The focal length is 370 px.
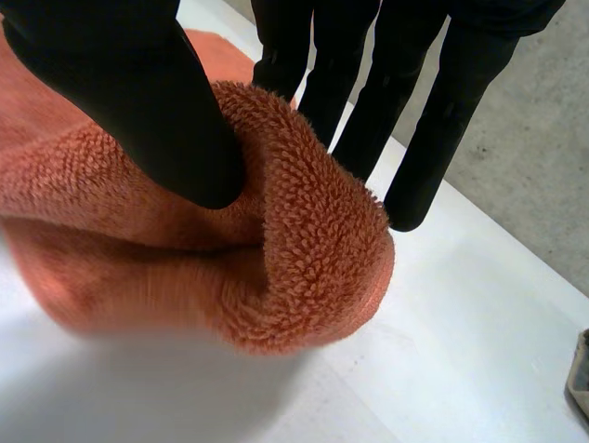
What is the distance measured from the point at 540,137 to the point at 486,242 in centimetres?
21.9

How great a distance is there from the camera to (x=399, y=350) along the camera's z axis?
0.231 meters

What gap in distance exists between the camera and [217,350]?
0.172 metres

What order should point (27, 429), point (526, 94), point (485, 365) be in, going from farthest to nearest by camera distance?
point (526, 94), point (485, 365), point (27, 429)

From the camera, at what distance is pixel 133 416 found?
138 millimetres

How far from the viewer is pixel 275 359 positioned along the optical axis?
0.595 ft

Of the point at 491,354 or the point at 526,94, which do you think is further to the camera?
the point at 526,94

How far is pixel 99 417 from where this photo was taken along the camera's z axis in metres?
0.134

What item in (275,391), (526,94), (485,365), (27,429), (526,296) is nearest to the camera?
(27,429)

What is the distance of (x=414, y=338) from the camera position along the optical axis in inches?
9.75

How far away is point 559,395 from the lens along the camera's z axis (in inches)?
11.37

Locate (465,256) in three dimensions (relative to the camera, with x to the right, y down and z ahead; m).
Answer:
(0.185, 0.038, 0.397)

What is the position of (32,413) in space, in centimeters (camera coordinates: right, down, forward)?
(-9.2, 6.7, 12.6)

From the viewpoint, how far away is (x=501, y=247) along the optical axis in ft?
1.627

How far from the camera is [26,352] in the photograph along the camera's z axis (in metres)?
0.137

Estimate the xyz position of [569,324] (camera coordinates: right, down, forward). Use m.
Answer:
(0.303, 0.113, 0.404)

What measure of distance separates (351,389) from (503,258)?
0.361m

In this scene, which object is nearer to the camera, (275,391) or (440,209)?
(275,391)

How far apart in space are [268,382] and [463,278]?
250mm

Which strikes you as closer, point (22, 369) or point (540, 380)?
point (22, 369)

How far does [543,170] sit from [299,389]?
0.573 m

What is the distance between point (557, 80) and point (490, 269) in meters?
0.335

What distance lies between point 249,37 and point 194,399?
677mm
